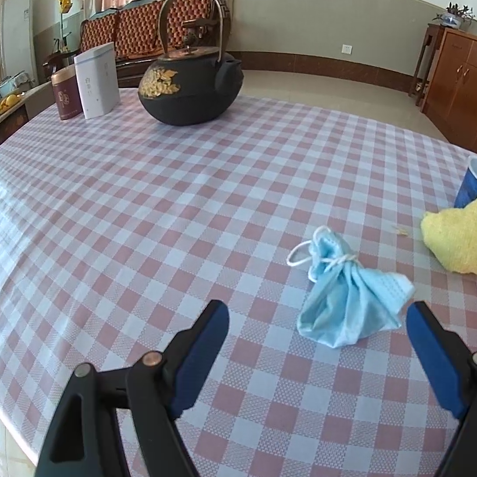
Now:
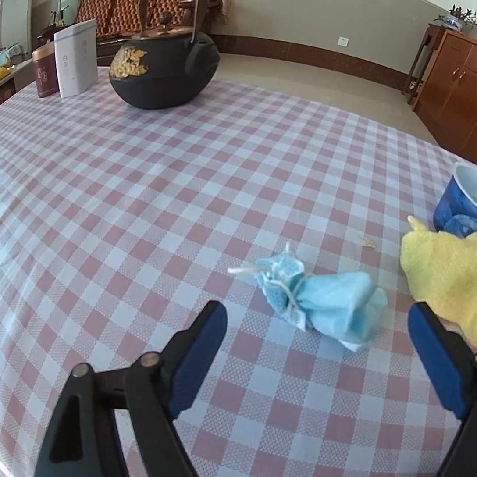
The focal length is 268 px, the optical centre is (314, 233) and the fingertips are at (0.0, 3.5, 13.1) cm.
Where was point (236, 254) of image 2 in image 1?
[289, 247]
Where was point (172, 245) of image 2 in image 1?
[230, 242]
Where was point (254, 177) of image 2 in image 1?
[293, 181]
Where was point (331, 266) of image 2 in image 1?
[373, 252]
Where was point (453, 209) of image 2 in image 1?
[471, 196]
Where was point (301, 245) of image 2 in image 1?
[345, 236]
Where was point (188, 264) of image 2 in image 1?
[246, 258]
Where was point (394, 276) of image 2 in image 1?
[426, 258]
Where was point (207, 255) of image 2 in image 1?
[263, 249]
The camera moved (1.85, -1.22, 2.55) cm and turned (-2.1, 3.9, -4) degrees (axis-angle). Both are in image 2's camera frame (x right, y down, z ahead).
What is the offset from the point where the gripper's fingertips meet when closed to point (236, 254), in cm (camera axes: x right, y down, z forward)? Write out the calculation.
Match in image 1: (289, 247)
Lens distortion: too large to triangulate
Depth ~ 16.5 cm
Right of the camera = (x - centre x) * depth / focal length = (236 - 314) * 16.5 / 268 = -4.8 cm
Down from the camera = (y - centre y) * depth / focal length = (254 - 233) * 16.5 / 268 = 1.3 cm
Offset = (right, down, depth) - fingertips = (-4.8, 1.3, 16.5) - (0.0, 3.5, 13.1) = (-4.8, -2.2, 3.4) cm
If I closed now, would that point be between the fingertips? no
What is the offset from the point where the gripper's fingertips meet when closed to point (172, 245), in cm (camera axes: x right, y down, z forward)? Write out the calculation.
Match in image 1: (230, 242)
Lens distortion: too large to triangulate
Depth ~ 15.7 cm
Right of the camera ~ -9.2 cm
Down from the camera ~ 0.8 cm
Offset = (right, down, depth) - fingertips = (-9.2, 0.8, 15.7) - (0.0, 3.5, 13.1) = (-9.2, -2.7, 2.6) cm
If I closed now, would that point be between the fingertips? no
